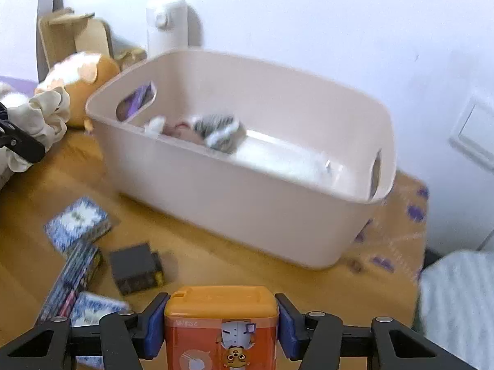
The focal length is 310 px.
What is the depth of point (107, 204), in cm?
34.3
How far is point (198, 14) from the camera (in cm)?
39.7
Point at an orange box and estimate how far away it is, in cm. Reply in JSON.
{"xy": [221, 336], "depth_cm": 10.6}
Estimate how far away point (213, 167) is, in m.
0.232
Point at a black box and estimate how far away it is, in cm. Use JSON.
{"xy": [136, 266], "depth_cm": 25.9}
